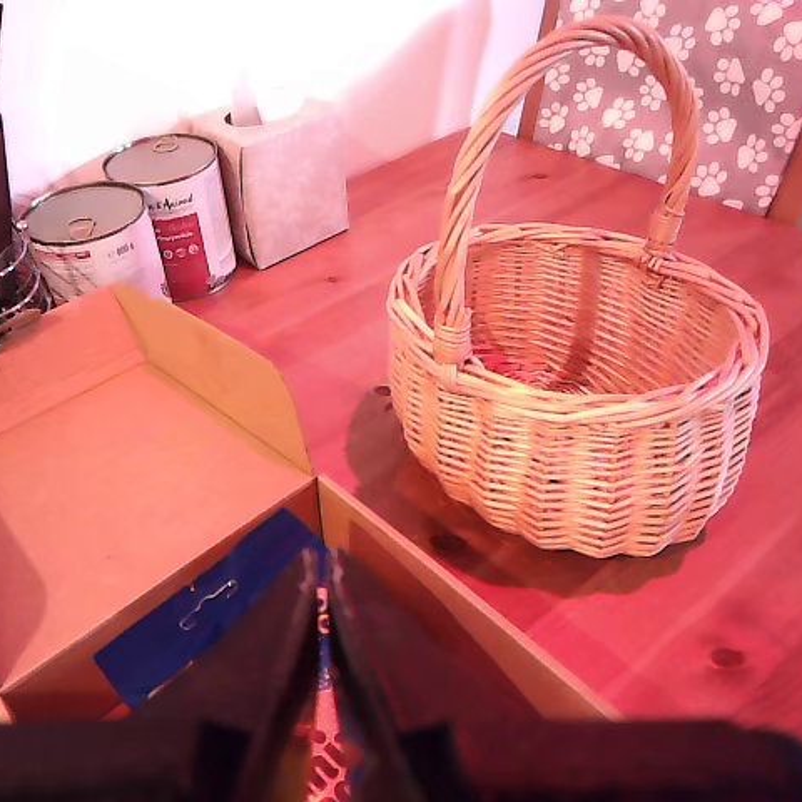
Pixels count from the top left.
which direction does the woven basket located at column 578, row 366 need to be dragged to reach the box located at column 281, row 166, right or left? left
Compared with 0.08 meters, is the woven basket located at column 578, row 366 narrower? nope
From the woven basket located at column 578, row 366, which vertical direction in the image leads to the box located at column 281, row 166? Say up or down. up
